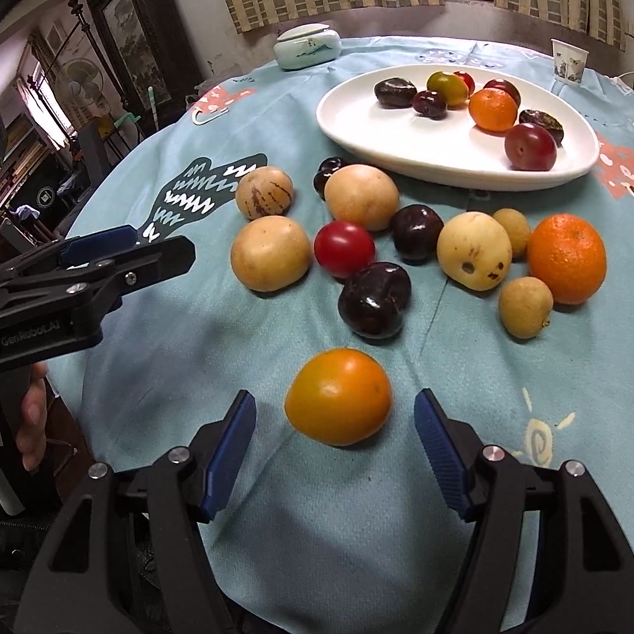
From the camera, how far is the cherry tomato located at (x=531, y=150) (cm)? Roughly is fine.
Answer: 15 cm.
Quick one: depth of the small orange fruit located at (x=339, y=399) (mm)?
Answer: 100 mm.
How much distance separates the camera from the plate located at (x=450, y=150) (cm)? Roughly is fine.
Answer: 20 cm.
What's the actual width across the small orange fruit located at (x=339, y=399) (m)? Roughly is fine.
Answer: 0.04 m.
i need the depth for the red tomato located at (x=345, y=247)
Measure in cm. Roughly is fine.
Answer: 15 cm.
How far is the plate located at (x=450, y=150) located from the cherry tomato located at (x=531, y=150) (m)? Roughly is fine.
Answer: 0.07 m.
